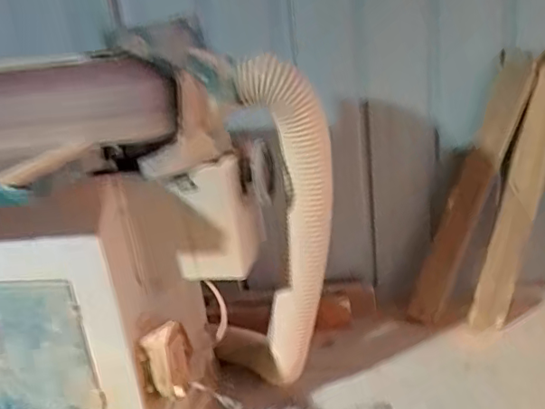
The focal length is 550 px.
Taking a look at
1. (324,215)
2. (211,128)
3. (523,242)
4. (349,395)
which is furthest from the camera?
(523,242)

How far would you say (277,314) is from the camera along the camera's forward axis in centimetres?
153.7

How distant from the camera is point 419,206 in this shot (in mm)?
2377

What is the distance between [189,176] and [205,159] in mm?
57

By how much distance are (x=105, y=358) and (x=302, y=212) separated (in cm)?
61.1

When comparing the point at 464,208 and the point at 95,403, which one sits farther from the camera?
the point at 464,208

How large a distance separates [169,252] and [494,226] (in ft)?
3.606

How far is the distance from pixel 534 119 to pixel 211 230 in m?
1.107

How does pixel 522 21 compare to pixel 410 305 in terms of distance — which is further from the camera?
pixel 410 305

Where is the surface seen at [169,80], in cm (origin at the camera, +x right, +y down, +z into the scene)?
(-22.9, -27.5, 123.0)

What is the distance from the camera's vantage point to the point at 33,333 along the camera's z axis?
51.87 inches

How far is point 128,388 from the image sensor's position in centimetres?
142.6

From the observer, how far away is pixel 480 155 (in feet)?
5.794

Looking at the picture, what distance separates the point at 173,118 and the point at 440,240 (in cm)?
106.0

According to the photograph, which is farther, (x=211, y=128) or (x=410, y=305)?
(x=410, y=305)

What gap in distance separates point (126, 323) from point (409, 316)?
1.016 meters

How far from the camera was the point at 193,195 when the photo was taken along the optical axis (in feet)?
4.268

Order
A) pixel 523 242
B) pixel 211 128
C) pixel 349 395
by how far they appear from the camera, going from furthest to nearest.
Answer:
pixel 523 242 > pixel 349 395 > pixel 211 128

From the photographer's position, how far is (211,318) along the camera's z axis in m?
2.058

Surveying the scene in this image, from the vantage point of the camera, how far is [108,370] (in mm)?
1395

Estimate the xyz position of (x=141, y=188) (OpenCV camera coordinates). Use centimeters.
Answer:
(-30.8, -3.7, 130.4)

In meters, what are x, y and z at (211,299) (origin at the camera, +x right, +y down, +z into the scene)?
(-0.242, 0.383, 2.209)

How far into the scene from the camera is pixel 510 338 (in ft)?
5.674
